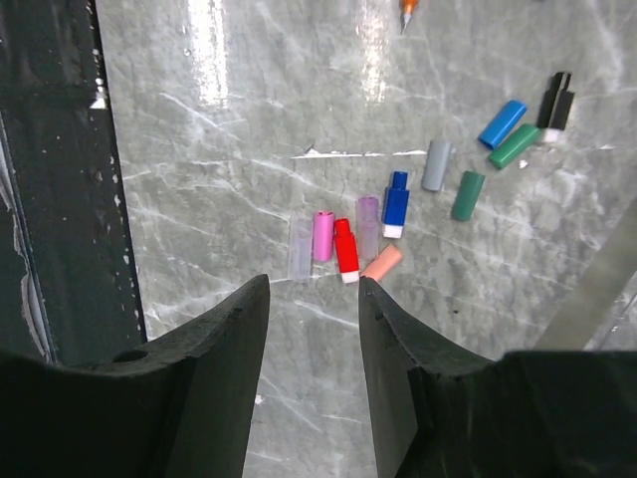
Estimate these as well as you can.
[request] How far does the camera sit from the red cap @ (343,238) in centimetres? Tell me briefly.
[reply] 24.6 cm or so.
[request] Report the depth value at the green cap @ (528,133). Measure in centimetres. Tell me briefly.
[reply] 23.5 cm or so.
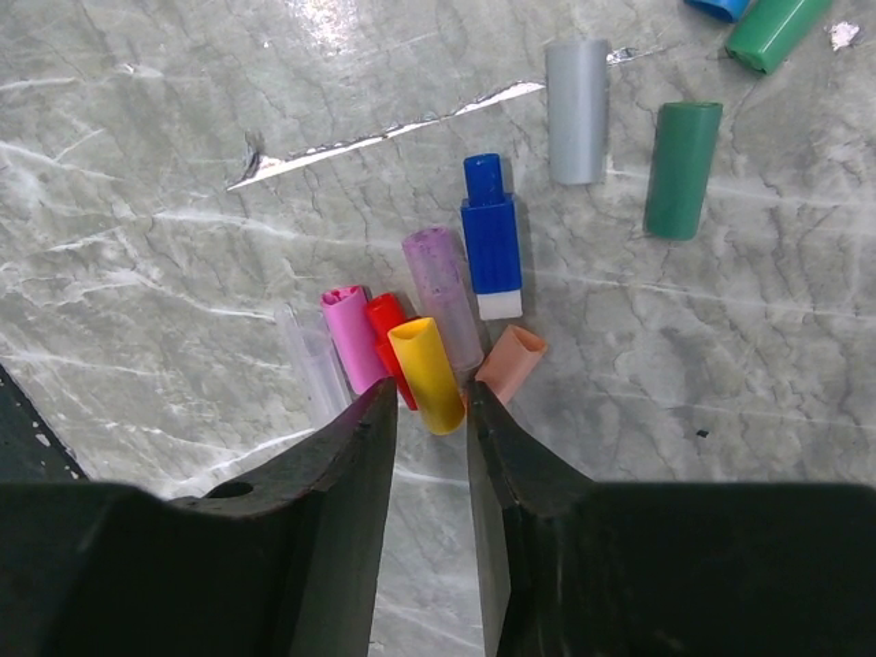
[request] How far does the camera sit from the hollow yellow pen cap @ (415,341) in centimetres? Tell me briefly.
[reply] 13.6 cm or so.
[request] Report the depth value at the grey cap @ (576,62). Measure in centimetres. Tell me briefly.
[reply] 11.4 cm or so.
